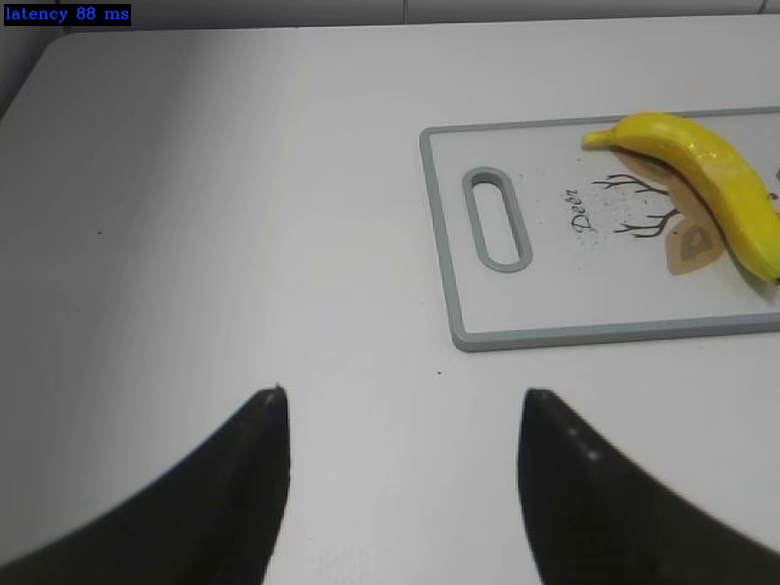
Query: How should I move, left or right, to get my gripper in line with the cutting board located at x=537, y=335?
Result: right
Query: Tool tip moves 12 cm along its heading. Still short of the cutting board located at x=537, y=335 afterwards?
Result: yes
